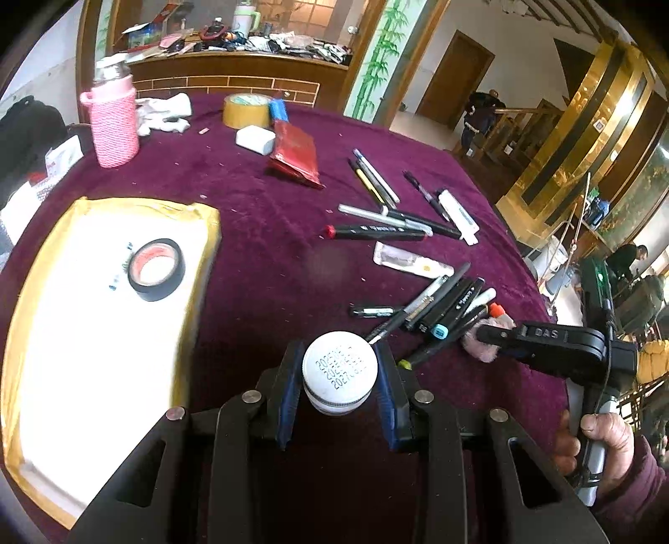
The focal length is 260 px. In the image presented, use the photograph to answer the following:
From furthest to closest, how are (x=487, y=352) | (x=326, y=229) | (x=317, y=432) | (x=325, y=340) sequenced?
(x=326, y=229), (x=487, y=352), (x=317, y=432), (x=325, y=340)

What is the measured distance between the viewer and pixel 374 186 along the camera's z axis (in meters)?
0.385

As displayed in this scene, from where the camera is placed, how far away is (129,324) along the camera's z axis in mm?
162

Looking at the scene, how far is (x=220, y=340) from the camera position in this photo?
0.192 meters

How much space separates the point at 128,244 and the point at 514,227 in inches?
92.59

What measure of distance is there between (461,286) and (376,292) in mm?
108

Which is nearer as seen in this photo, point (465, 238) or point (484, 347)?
point (484, 347)

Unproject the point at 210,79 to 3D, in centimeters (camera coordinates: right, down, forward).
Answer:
(-52.2, -84.7, 72.6)

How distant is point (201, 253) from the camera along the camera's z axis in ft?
0.587

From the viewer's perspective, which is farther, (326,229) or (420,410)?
(326,229)

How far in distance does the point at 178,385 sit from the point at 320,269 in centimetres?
17.5

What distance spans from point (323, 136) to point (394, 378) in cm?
49.7

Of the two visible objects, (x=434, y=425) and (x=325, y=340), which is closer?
(x=434, y=425)

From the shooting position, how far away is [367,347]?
10.1 cm

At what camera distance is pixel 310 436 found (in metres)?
0.170

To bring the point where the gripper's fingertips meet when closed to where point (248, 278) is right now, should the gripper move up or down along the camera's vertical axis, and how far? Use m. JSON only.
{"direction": "up", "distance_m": 0.038}

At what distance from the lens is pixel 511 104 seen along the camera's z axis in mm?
2927

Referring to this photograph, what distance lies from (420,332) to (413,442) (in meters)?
0.202

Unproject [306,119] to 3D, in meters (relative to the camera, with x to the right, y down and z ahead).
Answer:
(-0.066, -0.365, 0.492)

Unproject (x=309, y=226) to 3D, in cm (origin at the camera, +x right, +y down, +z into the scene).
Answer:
(-3.1, -6.6, 29.6)

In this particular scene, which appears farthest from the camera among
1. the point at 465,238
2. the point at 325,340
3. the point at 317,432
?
the point at 465,238

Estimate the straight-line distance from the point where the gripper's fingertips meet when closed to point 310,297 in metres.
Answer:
0.115

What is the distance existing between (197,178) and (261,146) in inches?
4.56

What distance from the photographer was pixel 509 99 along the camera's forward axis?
115.63 inches

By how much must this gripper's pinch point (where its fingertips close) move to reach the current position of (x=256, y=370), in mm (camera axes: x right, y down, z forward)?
(-62, 36, 58)

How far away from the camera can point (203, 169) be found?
303 millimetres

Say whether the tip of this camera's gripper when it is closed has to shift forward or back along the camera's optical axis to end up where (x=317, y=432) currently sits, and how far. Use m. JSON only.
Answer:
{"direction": "forward", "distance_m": 0.042}
